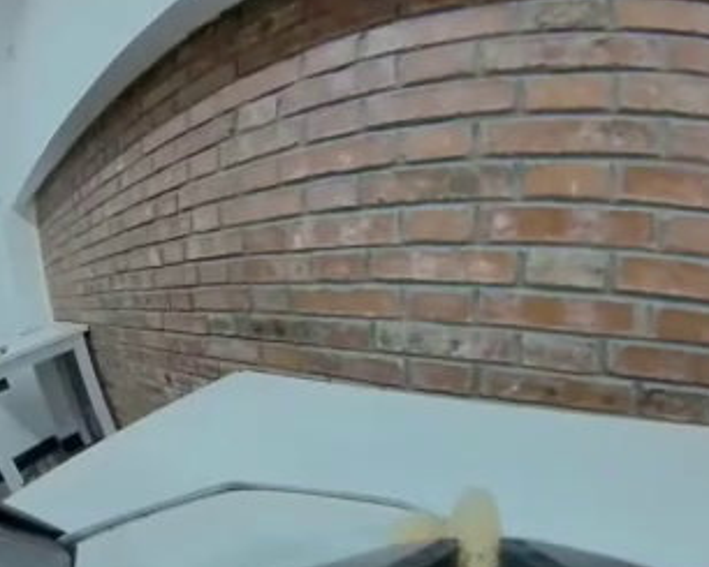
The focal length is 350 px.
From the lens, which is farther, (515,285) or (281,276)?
(281,276)

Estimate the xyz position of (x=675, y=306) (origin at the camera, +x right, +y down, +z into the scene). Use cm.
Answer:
(38.8, 1.0, 31.3)

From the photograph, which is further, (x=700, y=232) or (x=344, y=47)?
(x=344, y=47)

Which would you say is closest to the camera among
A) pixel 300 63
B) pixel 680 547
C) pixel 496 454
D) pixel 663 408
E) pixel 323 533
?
pixel 680 547

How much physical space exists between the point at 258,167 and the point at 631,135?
24.11 inches

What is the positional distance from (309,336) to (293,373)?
10.2 centimetres

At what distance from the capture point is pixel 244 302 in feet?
2.52

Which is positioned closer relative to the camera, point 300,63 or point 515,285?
point 515,285

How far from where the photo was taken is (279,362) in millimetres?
737

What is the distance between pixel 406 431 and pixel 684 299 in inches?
15.14

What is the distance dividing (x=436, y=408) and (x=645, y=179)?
388 mm

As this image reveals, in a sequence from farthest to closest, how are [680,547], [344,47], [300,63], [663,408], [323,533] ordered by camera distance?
[300,63]
[344,47]
[663,408]
[323,533]
[680,547]

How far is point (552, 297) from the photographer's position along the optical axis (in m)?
0.41

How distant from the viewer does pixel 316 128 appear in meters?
0.60

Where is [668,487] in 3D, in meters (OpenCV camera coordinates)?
(0.246, 0.161, 0.173)

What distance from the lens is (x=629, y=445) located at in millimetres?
240

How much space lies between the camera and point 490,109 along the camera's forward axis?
17.17 inches

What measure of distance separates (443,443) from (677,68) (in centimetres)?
53.1

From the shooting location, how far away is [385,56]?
51.7cm

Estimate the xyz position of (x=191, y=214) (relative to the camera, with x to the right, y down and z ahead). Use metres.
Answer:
(-0.373, -0.162, 0.839)

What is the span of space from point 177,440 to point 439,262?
0.41 m

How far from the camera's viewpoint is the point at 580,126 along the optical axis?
0.37 meters

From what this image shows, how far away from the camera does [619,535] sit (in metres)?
0.15
